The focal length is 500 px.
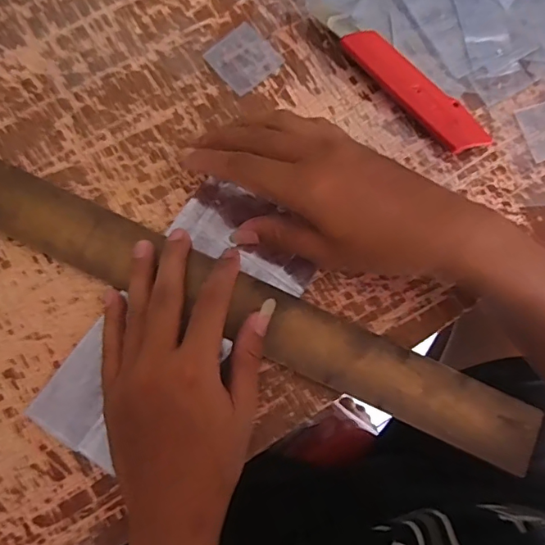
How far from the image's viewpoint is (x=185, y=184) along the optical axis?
368mm

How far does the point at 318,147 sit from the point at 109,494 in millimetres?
260

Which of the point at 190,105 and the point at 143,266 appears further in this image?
the point at 190,105

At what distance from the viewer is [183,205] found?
0.365m

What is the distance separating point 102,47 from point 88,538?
14.02 inches

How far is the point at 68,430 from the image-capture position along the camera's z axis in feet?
1.057

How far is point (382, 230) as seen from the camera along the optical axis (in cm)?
29.4

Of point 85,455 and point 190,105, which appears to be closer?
point 85,455

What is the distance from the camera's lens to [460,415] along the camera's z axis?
1.137 ft

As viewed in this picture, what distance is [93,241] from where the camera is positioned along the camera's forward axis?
13.60 inches

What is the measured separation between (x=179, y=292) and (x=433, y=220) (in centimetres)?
16.1

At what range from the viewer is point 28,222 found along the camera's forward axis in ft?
1.111

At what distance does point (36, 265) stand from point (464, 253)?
283mm

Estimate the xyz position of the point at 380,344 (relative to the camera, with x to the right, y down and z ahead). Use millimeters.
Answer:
(76, 51, 351)

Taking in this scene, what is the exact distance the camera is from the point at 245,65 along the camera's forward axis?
0.393m

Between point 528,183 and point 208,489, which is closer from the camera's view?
point 208,489

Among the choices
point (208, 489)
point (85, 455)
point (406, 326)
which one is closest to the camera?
point (208, 489)

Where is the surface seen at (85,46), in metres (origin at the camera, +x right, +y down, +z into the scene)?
(-0.146, -0.176, 0.387)

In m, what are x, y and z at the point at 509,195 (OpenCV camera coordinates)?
(0.181, -0.059, 0.388)

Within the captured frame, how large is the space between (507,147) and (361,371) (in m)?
0.212

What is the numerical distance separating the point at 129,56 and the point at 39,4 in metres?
0.083

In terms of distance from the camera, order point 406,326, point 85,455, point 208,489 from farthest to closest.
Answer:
point 406,326, point 85,455, point 208,489

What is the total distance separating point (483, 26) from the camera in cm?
40.5
